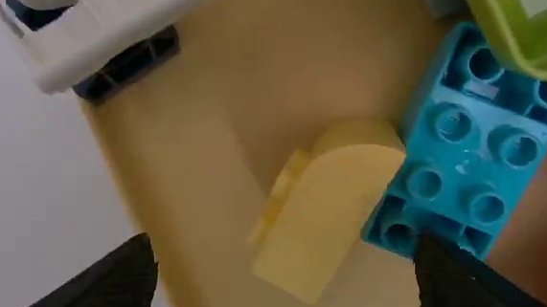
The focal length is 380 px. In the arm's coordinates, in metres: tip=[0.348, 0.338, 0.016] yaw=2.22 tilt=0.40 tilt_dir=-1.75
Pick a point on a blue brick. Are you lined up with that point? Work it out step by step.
Blue brick: pixel (476, 143)
Going straight down, the gripper lands at: (291, 241)
Offset right in the picture ≈ 0.046 m
Offset up in the picture ≈ 0.026 m
Picture right, in the arm's axes = (cos(yaw), sin(yaw)) = (cos(2.22), sin(2.22)) = (-0.605, 0.797)
Picture up, in the arm's axes = (-sin(yaw), cos(yaw)) = (-0.797, -0.605)
Move = offset right * picture right + offset up * picture up = 0.046 * (-0.605, 0.797) + 0.026 * (-0.797, -0.605) = (-0.049, 0.021) m
Goal = tip + move = (0.348, 0.338) + (-0.049, 0.021) = (0.299, 0.359) m
Length of the move = sqrt((-0.049)^2 + 0.021^2) = 0.053 m
Lined up (within 0.02 m)? 0.053 >= 0.02, so no
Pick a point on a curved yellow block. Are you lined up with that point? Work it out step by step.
Curved yellow block: pixel (326, 214)
Going straight down, the gripper lands at: (291, 241)
Offset right in the picture ≈ 0.009 m
Offset up in the picture ≈ 0.009 m
Picture right, in the arm's axes = (cos(yaw), sin(yaw)) = (cos(2.22), sin(2.22)) = (-0.605, 0.797)
Picture up, in the arm's axes = (-sin(yaw), cos(yaw)) = (-0.797, -0.605)
Move = offset right * picture right + offset up * picture up = 0.009 * (-0.605, 0.797) + 0.009 * (-0.797, -0.605) = (-0.013, 0.002) m
Goal = tip + move = (0.348, 0.338) + (-0.013, 0.002) = (0.335, 0.340) m
Length of the move = sqrt((-0.013)^2 + 0.002^2) = 0.013 m
Lined up (within 0.02 m)? 0.013 < 0.02, so yes
